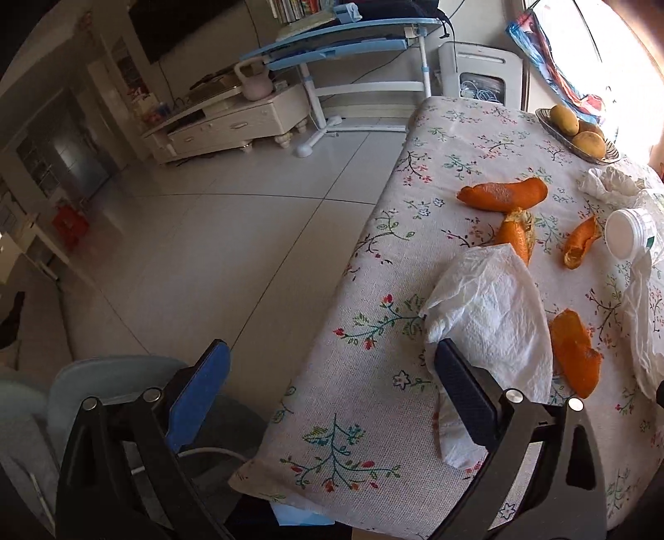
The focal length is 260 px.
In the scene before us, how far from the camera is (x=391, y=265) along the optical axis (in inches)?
6.30

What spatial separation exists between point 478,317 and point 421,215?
97mm

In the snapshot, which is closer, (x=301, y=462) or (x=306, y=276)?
(x=301, y=462)

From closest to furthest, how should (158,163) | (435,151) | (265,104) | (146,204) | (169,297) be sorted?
(435,151) < (169,297) < (265,104) < (146,204) < (158,163)

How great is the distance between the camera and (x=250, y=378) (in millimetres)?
597

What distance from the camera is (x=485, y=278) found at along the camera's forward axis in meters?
0.115

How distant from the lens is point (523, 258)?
123 millimetres

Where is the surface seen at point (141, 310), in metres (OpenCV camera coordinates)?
(-0.791, 0.170, 0.851)

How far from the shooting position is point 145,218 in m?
1.360

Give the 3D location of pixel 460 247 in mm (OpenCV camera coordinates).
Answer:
(87, -15, 157)

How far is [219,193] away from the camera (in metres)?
1.188

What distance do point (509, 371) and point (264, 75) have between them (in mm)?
1444

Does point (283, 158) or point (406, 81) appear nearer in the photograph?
point (406, 81)

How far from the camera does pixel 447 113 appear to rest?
0.893 feet

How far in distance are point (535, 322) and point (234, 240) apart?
0.965 metres

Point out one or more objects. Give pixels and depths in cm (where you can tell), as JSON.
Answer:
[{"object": "crumpled white tissue", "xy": [490, 324], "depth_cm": 10.2}, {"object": "pale blue chair", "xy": [103, 381]}, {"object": "bottle cap", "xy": [626, 232]}]

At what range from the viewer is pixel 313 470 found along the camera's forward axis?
98 millimetres

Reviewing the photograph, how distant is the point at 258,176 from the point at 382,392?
1.238m
